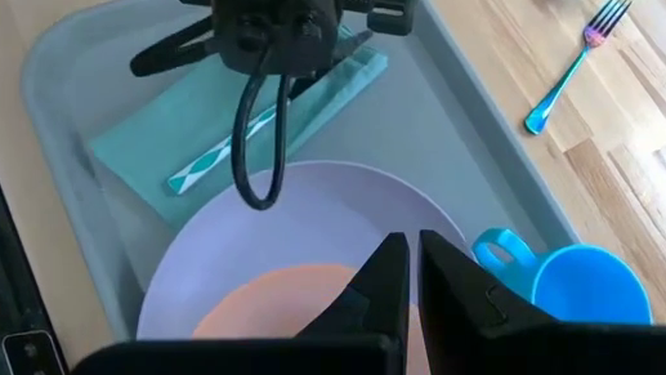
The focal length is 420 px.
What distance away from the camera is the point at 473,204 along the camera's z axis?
364mm

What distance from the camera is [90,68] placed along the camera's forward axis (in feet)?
1.226

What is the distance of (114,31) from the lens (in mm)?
383

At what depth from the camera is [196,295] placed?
0.317 m

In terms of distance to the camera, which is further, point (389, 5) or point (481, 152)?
point (481, 152)

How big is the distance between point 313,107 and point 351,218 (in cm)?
10.4

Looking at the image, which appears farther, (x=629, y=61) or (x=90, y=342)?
(x=629, y=61)

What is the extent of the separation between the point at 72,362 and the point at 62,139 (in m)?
0.168

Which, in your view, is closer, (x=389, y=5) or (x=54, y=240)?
(x=389, y=5)

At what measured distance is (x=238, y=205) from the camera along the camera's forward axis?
33.0 centimetres

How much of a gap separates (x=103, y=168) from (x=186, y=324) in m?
0.142

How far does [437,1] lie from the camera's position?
0.426 meters

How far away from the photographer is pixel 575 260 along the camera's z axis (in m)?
0.283

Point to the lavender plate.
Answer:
(285,214)

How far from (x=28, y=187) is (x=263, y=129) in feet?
0.606

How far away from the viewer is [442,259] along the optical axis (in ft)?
0.271

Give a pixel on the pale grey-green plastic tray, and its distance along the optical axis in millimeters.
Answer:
(59, 52), 369 millimeters

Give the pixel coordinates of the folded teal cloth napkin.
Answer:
(227, 124)

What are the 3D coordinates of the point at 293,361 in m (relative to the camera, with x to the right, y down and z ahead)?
(-0.003, 0.014, 0.035)

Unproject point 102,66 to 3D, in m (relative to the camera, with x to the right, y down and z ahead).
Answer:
(-0.198, -0.105, 0.375)
